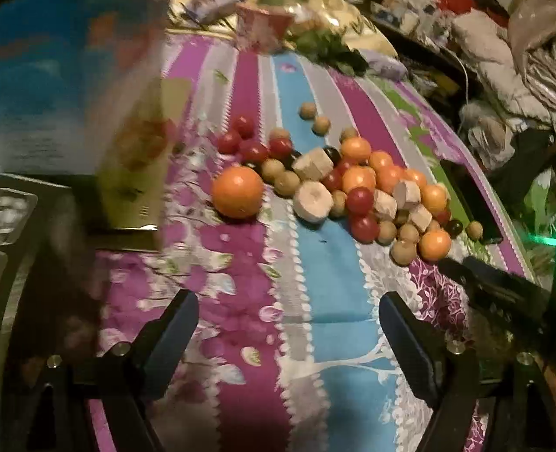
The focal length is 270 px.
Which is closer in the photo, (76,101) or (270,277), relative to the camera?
(76,101)

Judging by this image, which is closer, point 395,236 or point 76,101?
point 76,101

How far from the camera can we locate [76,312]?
0.117m

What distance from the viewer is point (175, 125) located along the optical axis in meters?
0.242

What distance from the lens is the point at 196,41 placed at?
1.487ft

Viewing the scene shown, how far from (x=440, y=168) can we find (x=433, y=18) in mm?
1183

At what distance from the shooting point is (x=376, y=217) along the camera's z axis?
0.259m

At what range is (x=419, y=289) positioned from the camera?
0.235 metres

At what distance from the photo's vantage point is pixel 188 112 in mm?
289

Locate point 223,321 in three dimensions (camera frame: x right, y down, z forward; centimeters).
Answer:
(-3.9, 6.8, 17.9)

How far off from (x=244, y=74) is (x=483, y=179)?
485mm

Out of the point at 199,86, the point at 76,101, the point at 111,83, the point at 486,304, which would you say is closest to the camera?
the point at 76,101

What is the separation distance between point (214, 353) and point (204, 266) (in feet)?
0.207

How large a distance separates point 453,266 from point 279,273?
0.530 ft

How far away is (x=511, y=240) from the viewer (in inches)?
12.68

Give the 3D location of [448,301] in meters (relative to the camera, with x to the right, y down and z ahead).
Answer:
(0.180, 0.081, 0.234)

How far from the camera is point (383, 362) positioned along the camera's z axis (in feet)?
0.594
